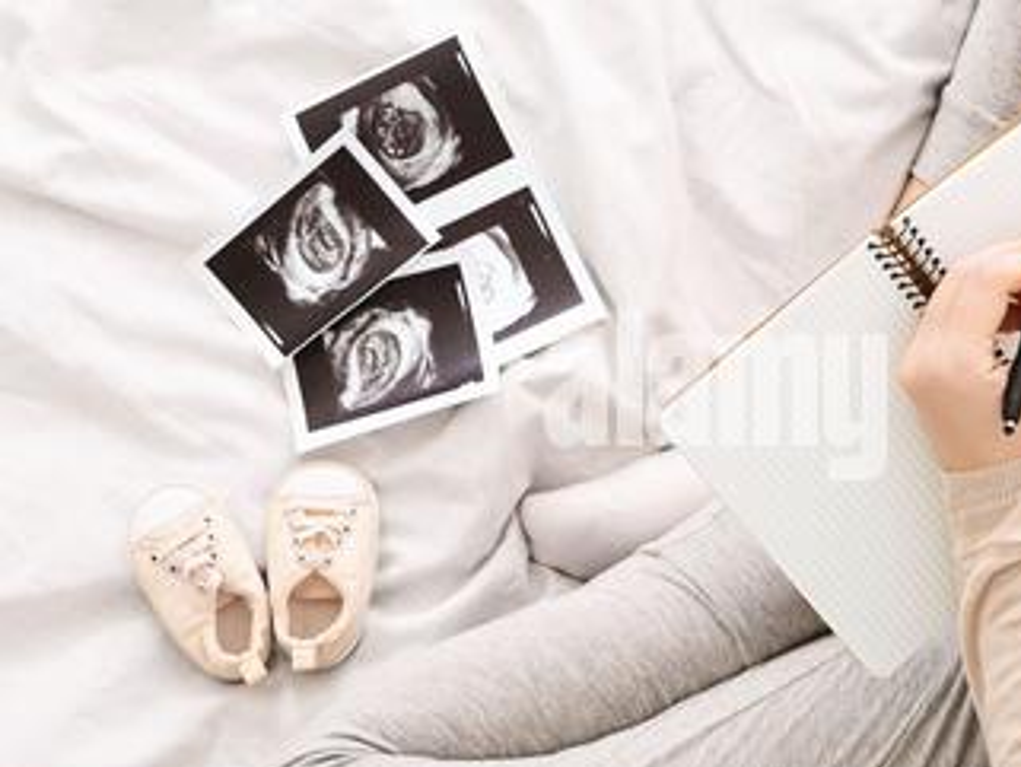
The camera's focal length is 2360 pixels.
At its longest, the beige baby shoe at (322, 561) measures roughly thirteen centimetres.
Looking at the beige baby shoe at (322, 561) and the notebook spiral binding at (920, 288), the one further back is the beige baby shoe.
